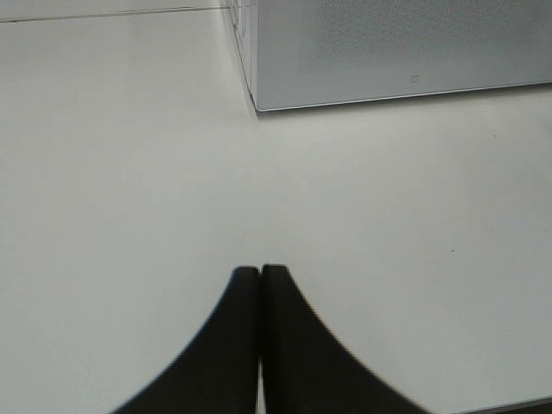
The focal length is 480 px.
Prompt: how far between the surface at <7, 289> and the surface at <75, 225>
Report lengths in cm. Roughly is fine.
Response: Around 7cm.

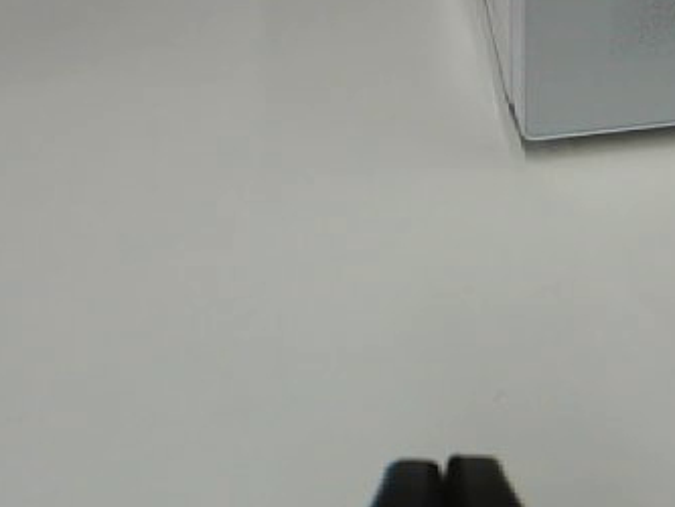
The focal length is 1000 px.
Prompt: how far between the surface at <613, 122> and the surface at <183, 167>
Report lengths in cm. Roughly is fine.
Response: Around 23cm.

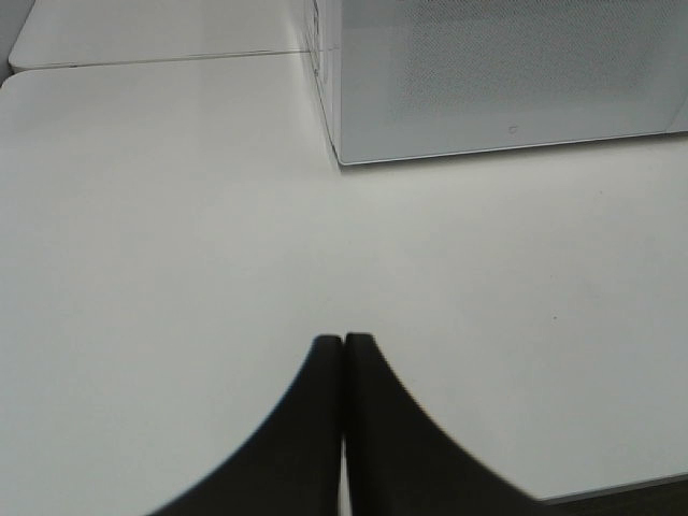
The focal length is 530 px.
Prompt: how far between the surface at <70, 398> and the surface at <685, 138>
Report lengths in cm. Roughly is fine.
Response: Around 63cm.

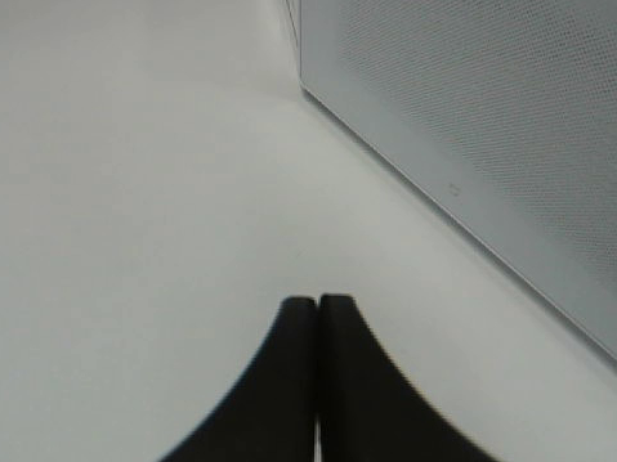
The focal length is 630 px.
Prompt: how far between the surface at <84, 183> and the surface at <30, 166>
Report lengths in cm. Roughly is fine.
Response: Around 5cm.

